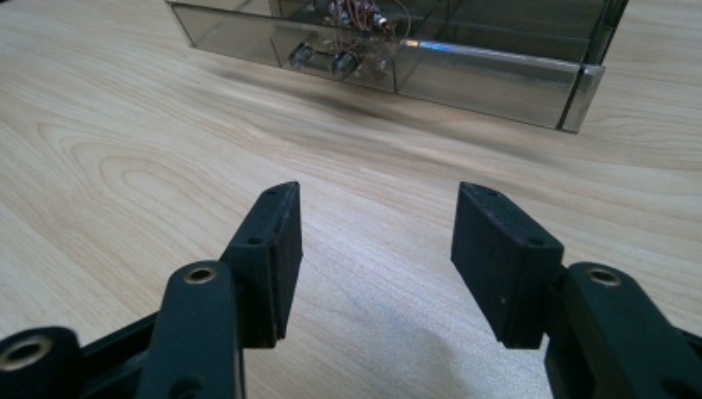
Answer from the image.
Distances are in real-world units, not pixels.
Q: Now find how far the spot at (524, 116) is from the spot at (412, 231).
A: 67 mm
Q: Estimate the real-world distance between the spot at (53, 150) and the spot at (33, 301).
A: 110 mm
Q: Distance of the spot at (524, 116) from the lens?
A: 153 mm
